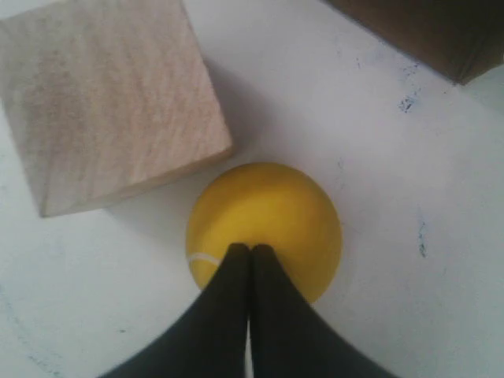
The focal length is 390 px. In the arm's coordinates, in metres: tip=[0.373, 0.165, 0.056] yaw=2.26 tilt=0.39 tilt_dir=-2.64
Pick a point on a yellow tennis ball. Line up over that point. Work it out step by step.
Yellow tennis ball: pixel (270, 204)
Going straight down, the gripper lands at: (239, 249)
Error right in the image ≈ 0.008 m
Error up in the image ≈ 0.022 m
Image right, in the arm's axes = (cos(yaw), sin(yaw)) = (cos(2.26), sin(2.26)) = (-0.636, 0.772)
Image up, in the arm's axes = (-sin(yaw), cos(yaw)) = (-0.772, -0.636)
Move = error right × image right + error up × image up = 0.008 × (-0.636, 0.772) + 0.022 × (-0.772, -0.636) = (-0.022, -0.008) m
Target = tip + move = (0.373, 0.165) + (-0.022, -0.008) = (0.351, 0.157) m
Length of the move = √((-0.022)² + (-0.008)²) = 0.023 m
Already lined up (within 0.02 m)? 0.023 ≥ 0.02, so no
